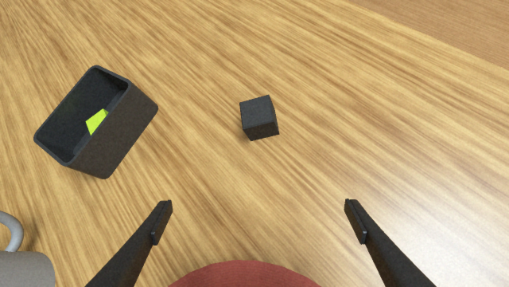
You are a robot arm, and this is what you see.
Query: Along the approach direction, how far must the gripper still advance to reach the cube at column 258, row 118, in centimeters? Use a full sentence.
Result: In the gripper's forward direction, the gap from the tips to the cube at column 258, row 118 measures 13.8 cm.
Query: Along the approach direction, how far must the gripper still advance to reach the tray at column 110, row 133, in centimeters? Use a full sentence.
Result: In the gripper's forward direction, the gap from the tips to the tray at column 110, row 133 measures 16.5 cm.
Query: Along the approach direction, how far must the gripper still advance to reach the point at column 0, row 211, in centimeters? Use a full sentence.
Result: In the gripper's forward direction, the gap from the tips to the point at column 0, row 211 measures 10.9 cm.
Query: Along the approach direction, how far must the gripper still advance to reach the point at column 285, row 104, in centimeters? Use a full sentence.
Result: In the gripper's forward direction, the gap from the tips to the point at column 285, row 104 measures 17.7 cm.
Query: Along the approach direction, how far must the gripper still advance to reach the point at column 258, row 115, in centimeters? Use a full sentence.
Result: In the gripper's forward direction, the gap from the tips to the point at column 258, row 115 measures 14.1 cm.
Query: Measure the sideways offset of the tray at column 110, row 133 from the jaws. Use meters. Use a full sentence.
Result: Lining my fingers up with the tray at column 110, row 133 takes a sideways move of 0.158 m to the left.
